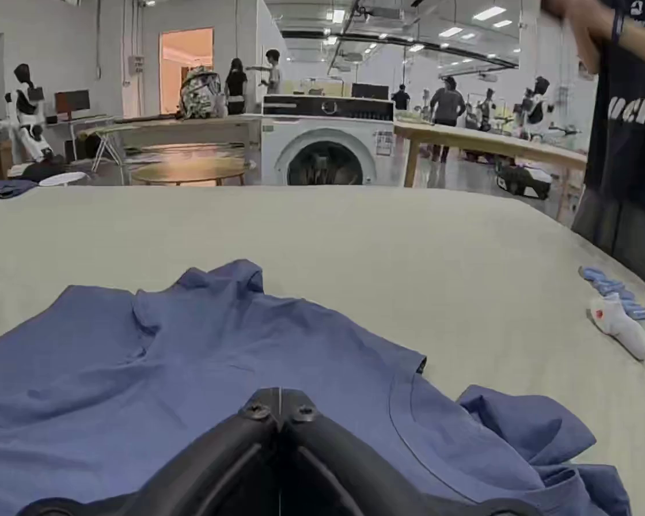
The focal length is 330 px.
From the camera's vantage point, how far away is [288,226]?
648 mm

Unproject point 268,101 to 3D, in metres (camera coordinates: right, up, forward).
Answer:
(-0.221, 0.677, 1.291)

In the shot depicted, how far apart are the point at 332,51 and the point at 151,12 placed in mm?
4353

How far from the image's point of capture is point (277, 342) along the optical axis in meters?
0.34

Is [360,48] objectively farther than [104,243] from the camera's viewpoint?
Yes

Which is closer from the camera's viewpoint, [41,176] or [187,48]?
[41,176]

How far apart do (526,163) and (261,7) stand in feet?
18.06

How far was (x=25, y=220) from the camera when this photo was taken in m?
0.58

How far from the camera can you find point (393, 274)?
1.630 feet

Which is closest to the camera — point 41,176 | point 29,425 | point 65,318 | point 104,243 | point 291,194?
point 29,425

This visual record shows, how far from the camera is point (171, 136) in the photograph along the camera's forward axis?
4.629ft

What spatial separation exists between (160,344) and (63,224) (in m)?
0.52

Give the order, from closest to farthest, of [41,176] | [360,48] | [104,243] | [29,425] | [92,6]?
[29,425]
[104,243]
[41,176]
[92,6]
[360,48]

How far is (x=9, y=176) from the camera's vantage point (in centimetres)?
244.3

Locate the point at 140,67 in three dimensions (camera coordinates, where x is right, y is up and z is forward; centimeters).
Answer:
(-343.3, 373.5, 497.4)

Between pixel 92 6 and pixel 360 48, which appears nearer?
pixel 92 6

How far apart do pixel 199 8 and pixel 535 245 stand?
676.7cm

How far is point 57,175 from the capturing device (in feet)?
5.06

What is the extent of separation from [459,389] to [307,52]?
8554 millimetres

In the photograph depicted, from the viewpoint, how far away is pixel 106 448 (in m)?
0.20

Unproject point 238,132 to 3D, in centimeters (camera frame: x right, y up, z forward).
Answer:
(-39.4, 60.4, 145.4)

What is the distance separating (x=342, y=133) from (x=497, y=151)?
0.77m

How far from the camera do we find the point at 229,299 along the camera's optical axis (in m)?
0.37
